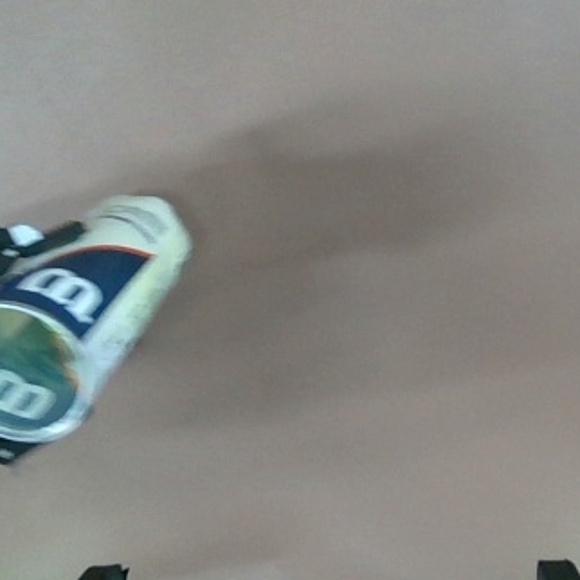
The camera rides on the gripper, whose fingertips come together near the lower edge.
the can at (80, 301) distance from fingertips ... 24.4 cm
